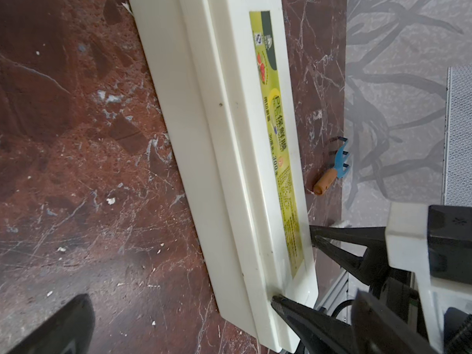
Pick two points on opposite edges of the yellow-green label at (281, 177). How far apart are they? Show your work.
Actual span ≈ 21.2 cm
Edge pixels: (259, 11), (295, 273)
Apparent span = sqrt((295 - 259)^2 + (273 - 11)^2) = 264 px
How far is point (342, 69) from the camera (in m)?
0.634
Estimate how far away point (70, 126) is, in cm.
17.2
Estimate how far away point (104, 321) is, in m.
0.194
